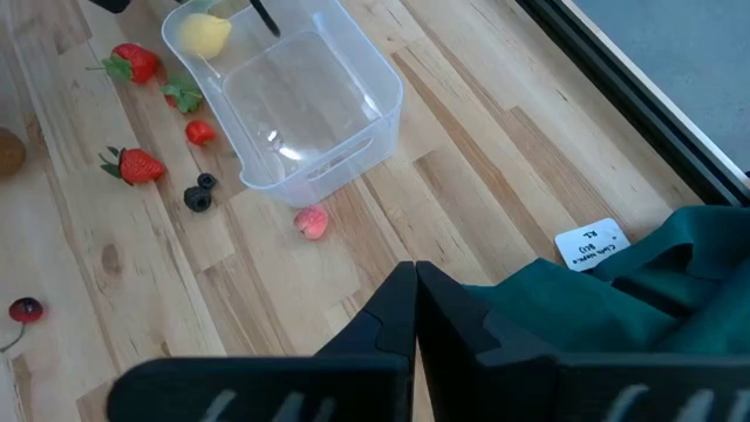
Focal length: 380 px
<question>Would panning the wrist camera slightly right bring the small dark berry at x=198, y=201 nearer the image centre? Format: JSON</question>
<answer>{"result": "no"}</answer>
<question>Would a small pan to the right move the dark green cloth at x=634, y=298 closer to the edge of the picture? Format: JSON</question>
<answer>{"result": "no"}</answer>
